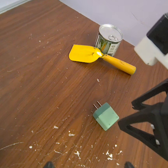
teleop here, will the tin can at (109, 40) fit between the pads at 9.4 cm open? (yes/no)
yes
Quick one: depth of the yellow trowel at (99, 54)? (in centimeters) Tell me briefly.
Maybe 38.0 cm.
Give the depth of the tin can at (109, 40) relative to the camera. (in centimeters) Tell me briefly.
Maybe 36.8 cm.
